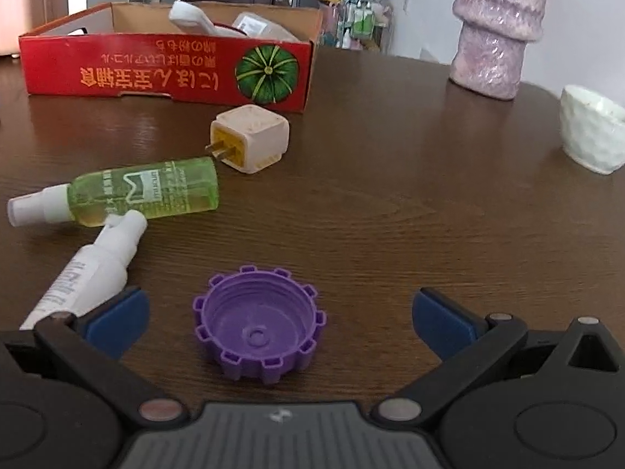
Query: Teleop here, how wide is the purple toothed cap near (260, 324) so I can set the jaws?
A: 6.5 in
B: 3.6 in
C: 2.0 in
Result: C
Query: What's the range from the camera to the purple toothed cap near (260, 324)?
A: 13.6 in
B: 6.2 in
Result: B
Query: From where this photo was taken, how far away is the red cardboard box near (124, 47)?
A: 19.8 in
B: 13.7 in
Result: B
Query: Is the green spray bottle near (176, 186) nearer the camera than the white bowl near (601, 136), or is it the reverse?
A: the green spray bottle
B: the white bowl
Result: A
